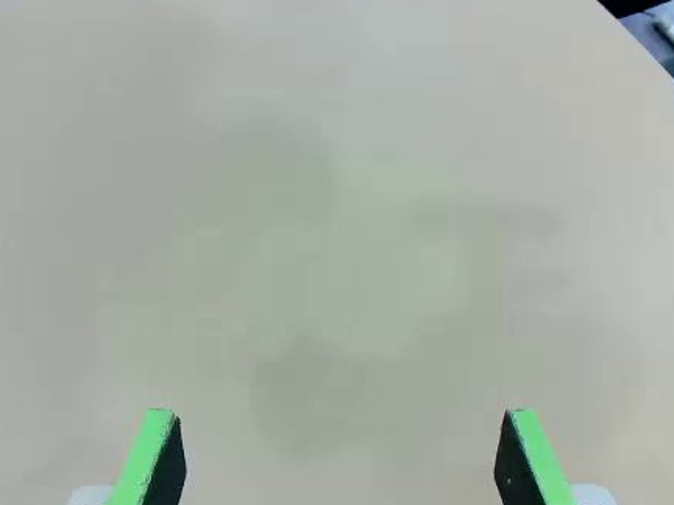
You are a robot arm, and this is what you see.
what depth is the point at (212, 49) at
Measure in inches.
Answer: 10.7 in
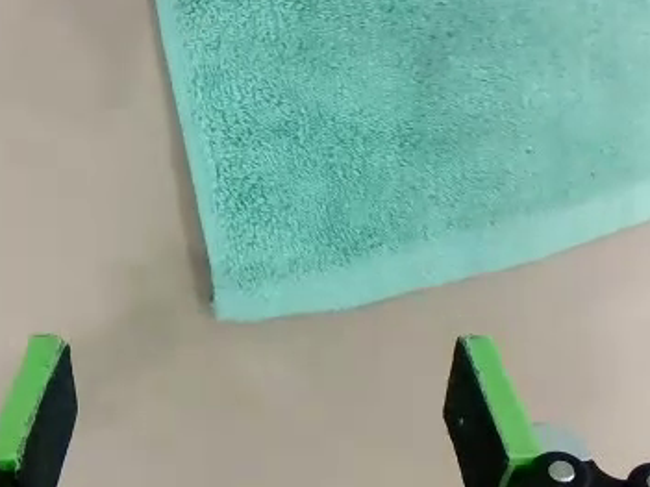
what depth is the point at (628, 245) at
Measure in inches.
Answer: 10.2 in
